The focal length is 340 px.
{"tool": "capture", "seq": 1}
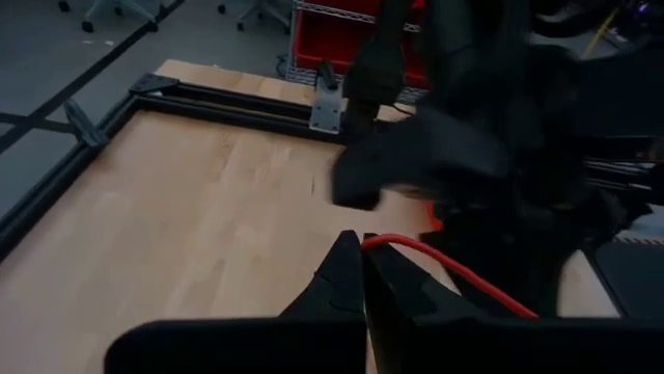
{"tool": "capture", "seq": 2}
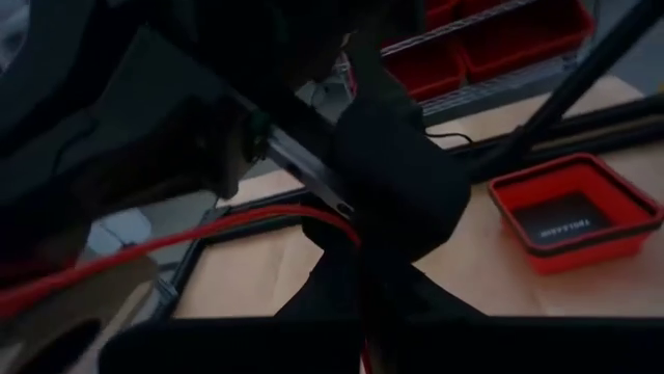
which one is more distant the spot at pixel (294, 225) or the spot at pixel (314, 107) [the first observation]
It's the spot at pixel (314, 107).
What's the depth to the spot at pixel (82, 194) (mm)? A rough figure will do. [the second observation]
That's 90 mm.
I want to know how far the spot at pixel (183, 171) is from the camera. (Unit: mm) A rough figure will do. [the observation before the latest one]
Approximately 470 mm.
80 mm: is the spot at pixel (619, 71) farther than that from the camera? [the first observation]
yes
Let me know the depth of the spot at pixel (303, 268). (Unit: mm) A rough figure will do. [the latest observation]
Somewhere near 465 mm.
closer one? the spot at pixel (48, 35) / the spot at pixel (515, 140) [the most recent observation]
It's the spot at pixel (48, 35).
